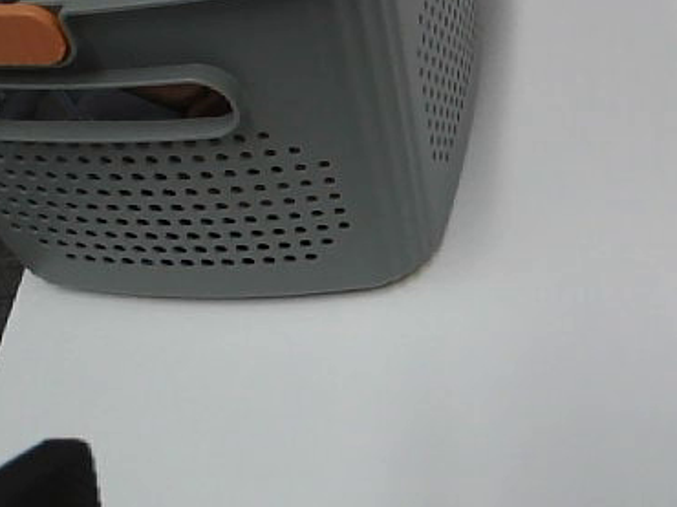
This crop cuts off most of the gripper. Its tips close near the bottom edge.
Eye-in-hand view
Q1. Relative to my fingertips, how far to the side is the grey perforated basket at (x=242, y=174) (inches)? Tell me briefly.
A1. Looks like 3.4 inches left.

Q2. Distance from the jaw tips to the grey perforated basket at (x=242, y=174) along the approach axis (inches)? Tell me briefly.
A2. 10.8 inches.

